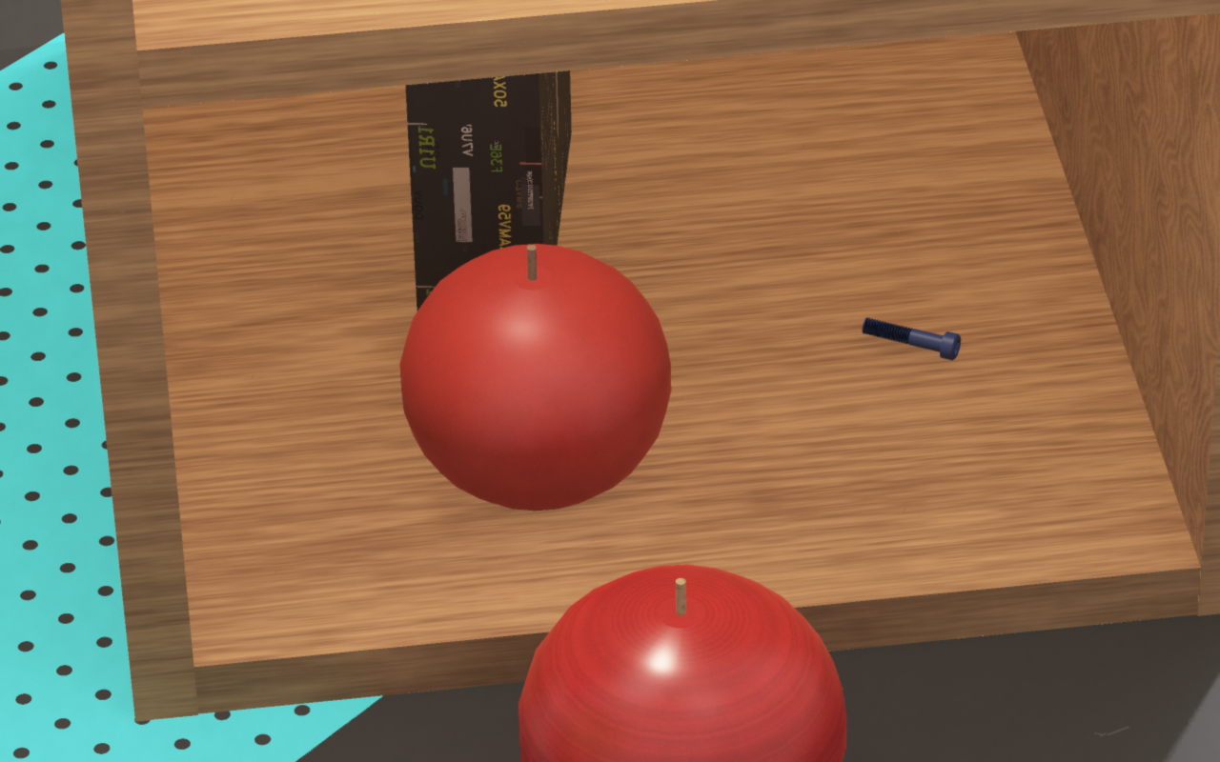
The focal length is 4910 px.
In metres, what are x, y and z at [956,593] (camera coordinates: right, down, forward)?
(0.093, 0.057, 1.311)

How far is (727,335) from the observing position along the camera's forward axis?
1.399m

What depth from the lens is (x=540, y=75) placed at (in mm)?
1354

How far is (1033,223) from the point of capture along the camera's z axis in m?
1.439

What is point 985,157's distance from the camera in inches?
57.68

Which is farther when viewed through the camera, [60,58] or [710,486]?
[60,58]

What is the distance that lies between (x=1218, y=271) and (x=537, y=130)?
0.206 m

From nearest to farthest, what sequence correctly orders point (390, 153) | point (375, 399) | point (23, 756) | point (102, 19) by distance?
point (102, 19) < point (23, 756) < point (375, 399) < point (390, 153)

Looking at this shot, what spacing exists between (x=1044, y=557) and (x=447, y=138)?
0.203m

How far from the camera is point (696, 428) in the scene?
1367mm

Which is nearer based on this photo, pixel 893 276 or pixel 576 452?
pixel 576 452

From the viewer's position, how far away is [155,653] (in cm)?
128.7

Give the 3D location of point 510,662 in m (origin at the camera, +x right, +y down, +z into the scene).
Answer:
(-0.026, 0.075, 1.306)

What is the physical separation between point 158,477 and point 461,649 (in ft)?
0.335

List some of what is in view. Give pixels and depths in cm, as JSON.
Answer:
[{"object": "bolt", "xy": [915, 337], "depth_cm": 138.9}]

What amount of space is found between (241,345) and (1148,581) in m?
0.270

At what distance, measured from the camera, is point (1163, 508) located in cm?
133.7

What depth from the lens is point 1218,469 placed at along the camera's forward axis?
1296 millimetres
